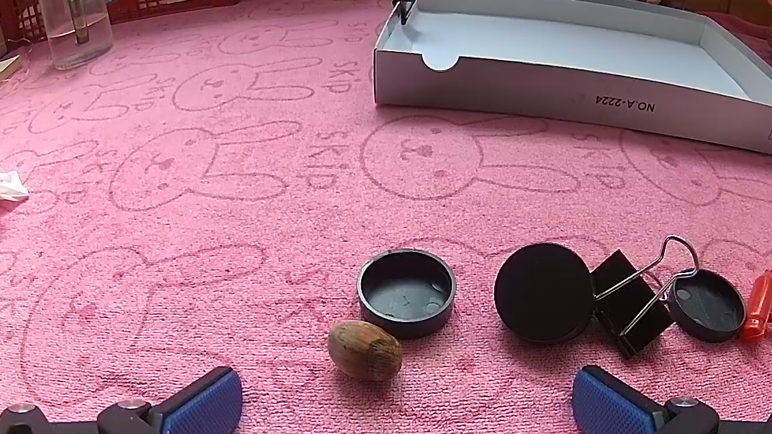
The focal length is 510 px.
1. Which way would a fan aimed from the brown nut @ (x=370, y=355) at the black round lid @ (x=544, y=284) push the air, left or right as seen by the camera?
right
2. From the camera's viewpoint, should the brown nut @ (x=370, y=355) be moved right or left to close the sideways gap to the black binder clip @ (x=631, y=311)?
right
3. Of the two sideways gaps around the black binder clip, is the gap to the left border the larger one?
yes
